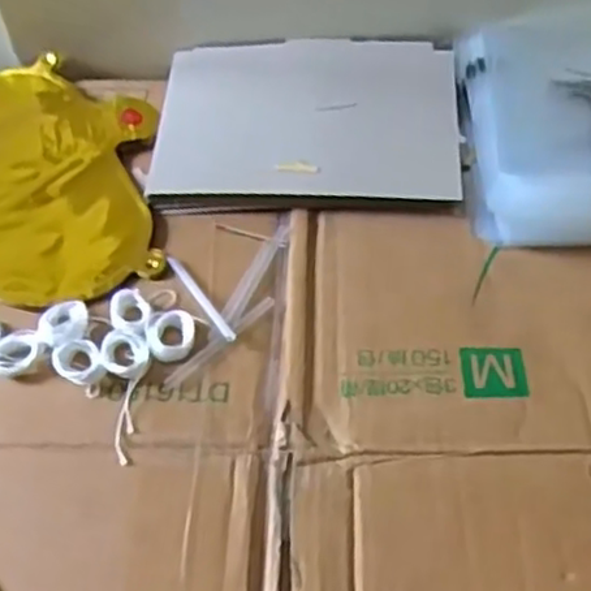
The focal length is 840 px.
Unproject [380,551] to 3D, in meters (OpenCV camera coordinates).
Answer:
(0.039, 0.116, 0.378)

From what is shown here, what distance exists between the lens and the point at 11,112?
621 millimetres

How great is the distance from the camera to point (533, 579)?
0.365 m

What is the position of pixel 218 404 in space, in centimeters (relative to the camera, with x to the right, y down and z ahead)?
(-4.0, 5.7, 44.0)

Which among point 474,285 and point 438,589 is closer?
point 438,589

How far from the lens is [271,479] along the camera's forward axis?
0.407 metres

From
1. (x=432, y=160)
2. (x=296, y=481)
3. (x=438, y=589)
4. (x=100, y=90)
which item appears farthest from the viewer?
(x=100, y=90)

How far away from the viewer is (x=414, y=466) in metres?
0.404

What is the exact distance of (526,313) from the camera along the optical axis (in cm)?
46.6

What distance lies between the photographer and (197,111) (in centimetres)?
59.3

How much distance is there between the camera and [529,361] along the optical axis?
17.43 inches

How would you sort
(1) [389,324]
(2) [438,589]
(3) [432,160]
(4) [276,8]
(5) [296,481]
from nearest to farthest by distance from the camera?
(2) [438,589], (5) [296,481], (1) [389,324], (3) [432,160], (4) [276,8]

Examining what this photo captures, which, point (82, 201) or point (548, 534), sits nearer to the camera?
point (548, 534)

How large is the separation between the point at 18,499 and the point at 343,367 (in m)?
0.174

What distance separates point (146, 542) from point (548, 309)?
0.250 metres

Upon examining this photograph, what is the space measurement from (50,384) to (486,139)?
310 millimetres

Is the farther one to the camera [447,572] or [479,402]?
[479,402]

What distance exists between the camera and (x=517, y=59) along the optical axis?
23.90 inches

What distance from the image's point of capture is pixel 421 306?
474 millimetres

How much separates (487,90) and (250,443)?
12.18 inches

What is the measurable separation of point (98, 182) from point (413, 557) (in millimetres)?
326

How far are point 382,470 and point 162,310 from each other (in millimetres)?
158

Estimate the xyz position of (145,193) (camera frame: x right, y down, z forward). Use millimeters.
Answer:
(-97, -66, 546)
